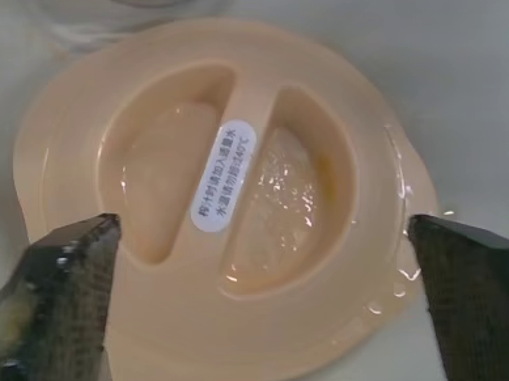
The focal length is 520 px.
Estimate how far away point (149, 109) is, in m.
0.177
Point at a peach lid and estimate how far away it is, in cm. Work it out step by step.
Position in the image: (263, 177)
Edge pixels: (135, 36), (319, 367)
Apparent size = sqrt((319 - 135)^2 + (367 - 36)^2) = 379 px
Actual size ≈ 12.7 cm
Distance = focal length * actual size / apparent size = 520 * 12.7 / 379 = 17.4 cm
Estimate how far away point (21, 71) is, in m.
0.202
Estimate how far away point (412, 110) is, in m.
0.205
